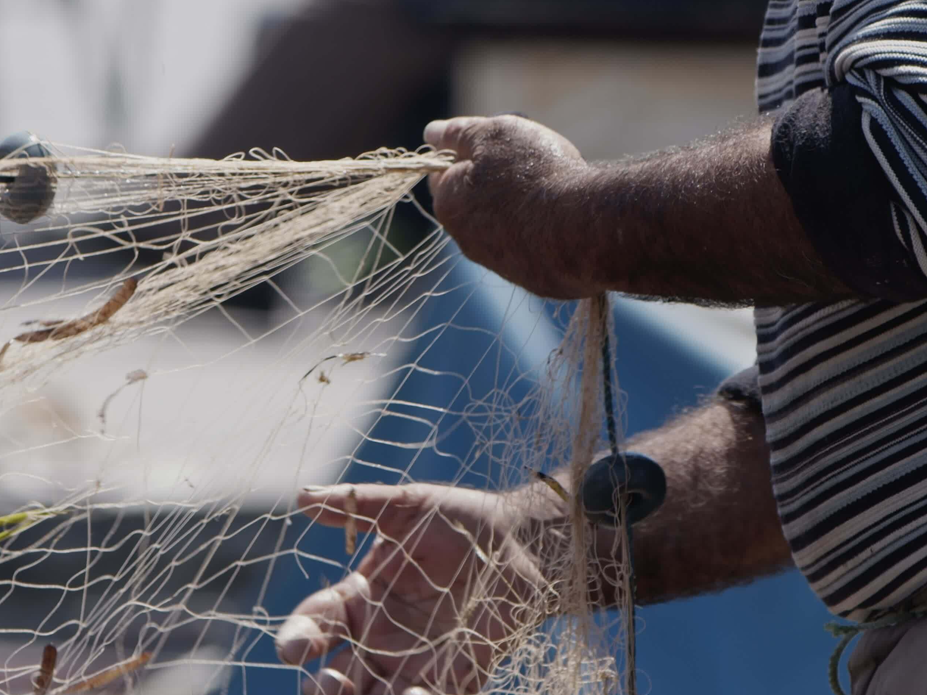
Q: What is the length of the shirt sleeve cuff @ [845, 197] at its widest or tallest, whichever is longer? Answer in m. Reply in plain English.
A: around 0.134 metres
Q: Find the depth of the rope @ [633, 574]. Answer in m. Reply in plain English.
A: That's 1.140 metres.
